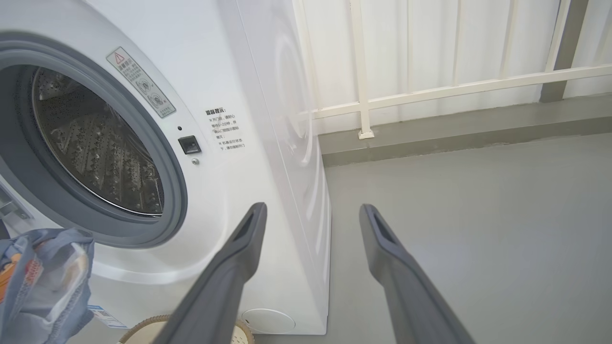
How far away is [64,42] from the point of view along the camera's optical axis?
0.749ft

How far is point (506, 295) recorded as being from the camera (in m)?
0.47

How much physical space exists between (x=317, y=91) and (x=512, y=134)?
2.629 feet

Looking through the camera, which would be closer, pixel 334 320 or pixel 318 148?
pixel 334 320

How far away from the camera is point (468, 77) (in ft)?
3.01

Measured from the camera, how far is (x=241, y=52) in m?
0.22

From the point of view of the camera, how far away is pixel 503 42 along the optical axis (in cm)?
83.7

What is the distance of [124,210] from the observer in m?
0.46

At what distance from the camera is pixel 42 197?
0.37m

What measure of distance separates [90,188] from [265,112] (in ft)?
1.41

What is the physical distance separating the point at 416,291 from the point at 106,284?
0.60 m

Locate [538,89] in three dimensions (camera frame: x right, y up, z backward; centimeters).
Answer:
(101.5, 36.5, -96.9)

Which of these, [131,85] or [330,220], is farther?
[330,220]

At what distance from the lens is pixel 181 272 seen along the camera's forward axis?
0.41 m

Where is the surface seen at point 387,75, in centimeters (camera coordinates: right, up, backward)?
(34.3, 40.2, -96.2)

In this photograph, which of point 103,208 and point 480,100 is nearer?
point 103,208

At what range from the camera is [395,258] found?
0.249ft

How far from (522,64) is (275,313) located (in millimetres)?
1196

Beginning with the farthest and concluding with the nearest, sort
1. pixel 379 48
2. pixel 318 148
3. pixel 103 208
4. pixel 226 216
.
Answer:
pixel 379 48 → pixel 318 148 → pixel 103 208 → pixel 226 216

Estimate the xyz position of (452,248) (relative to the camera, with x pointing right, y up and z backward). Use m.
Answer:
(0.381, -0.193, -0.598)

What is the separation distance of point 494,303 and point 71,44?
780mm

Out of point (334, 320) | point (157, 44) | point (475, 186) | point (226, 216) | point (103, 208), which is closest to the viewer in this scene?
point (157, 44)

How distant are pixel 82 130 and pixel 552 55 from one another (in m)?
1.48
